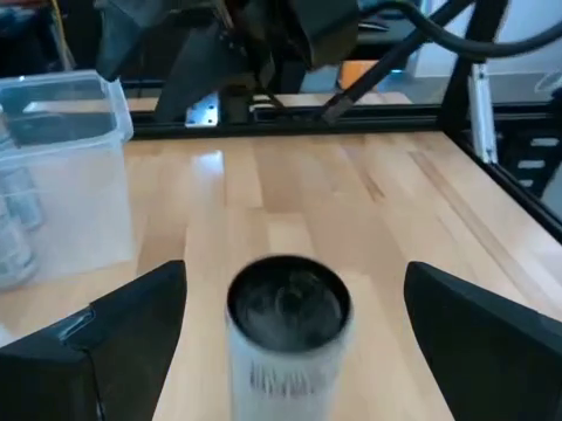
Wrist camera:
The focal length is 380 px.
So how far away from us is the surface at (385, 125) in this picture, in inches? No need to be exact. Say it as you would aloud.
=> twenty-six inches
How far away does the surface at (43, 310) sit from the point where this was shot, in inches? No need to be exact. Say it as you would aloud.
=> thirteen inches
The surface at (208, 104) or the surface at (525, 345): which one is farther away from the camera?
=> the surface at (208, 104)
Next: the surface at (430, 109) or the surface at (63, 168), which is closer to the camera?
=> the surface at (63, 168)
What is the distance between the camera and the surface at (461, 371), in inches? No need to be exact. Say it as you would aloud.
=> three inches
How far off is the surface at (430, 109) from the surface at (208, 104), in inches? No need to be exact. Say it as you would aloud.
=> sixteen inches
